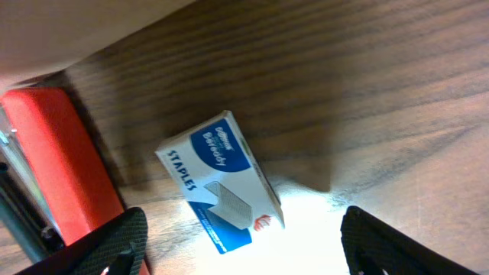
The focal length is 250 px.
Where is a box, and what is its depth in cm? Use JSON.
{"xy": [206, 157], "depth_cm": 9.0}
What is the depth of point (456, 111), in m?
0.098
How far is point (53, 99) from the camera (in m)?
0.090
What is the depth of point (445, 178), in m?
0.105
